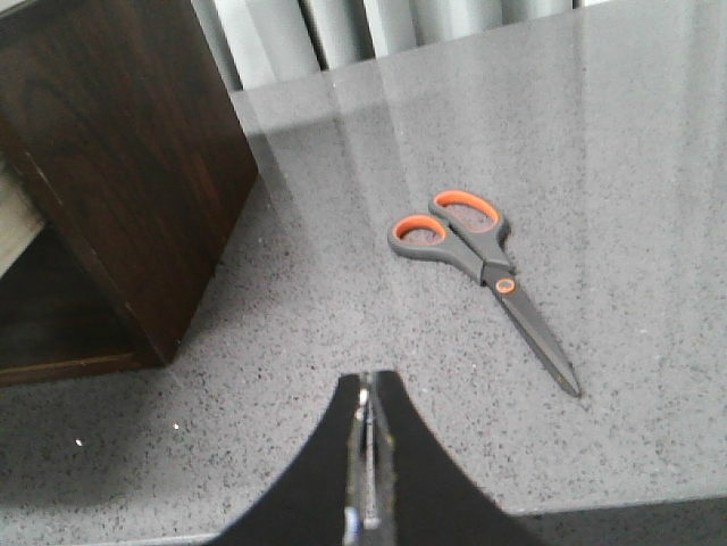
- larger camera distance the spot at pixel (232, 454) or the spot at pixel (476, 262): the spot at pixel (476, 262)
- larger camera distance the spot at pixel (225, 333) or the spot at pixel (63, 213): the spot at pixel (225, 333)
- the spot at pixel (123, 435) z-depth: 32.3 centimetres
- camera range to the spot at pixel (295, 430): 29.6 centimetres
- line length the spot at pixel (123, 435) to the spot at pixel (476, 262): 23.4 centimetres
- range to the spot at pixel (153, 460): 30.4 centimetres
